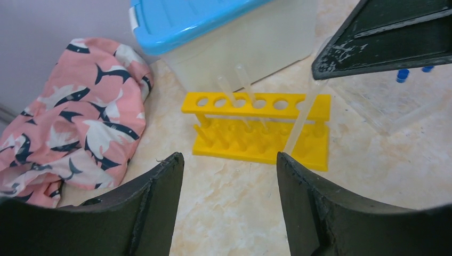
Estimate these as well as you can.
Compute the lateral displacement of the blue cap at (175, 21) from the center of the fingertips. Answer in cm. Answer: Left by 8.7 cm.
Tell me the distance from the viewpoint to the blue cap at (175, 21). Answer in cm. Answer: ~36.3 cm.
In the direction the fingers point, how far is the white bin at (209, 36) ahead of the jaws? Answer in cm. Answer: ~25.8 cm.
